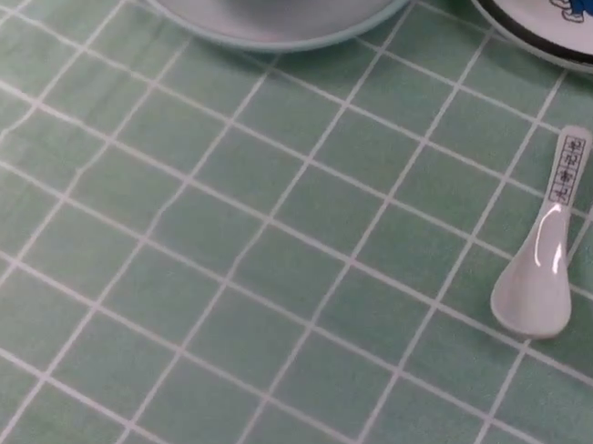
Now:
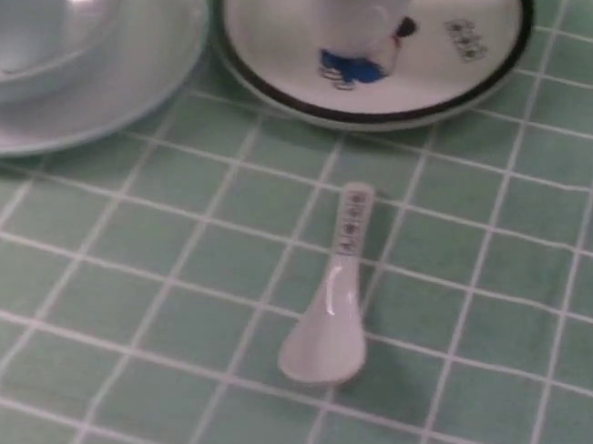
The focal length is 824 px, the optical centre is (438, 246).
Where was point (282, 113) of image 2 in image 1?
[507, 39]
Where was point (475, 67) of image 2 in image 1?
out of view
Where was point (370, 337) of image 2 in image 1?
[573, 290]
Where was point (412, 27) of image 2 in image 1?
out of view
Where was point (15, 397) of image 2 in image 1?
[250, 286]
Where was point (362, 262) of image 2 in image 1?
[573, 212]
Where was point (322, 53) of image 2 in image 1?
out of view
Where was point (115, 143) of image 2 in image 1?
[345, 47]
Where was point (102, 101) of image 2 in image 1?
[339, 3]
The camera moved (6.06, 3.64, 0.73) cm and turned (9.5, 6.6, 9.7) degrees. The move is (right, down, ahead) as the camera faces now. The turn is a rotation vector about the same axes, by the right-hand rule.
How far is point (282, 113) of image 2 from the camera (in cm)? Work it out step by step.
In image 1: (507, 39)
Lens distortion: small
Corrected for the turn = (507, 39) rotated by (-9.5, -6.6, -9.7) degrees = (388, 179)
Shift in x = 388 - 282 = 106 px
Pixels from centre = 388 - 438 = -50 px
Depth = (focal length * move right - pixels from centre * move ahead) / shift = (824 * 6.06 - (-50) * 0.73) / 106 = (4993.44 - (-36.5)) / 106 = 5029.94 / 106 = 47.5 cm
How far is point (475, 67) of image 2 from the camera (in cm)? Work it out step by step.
In image 1: out of view, so can't triangulate
Depth by eye ≈ 48.3 cm
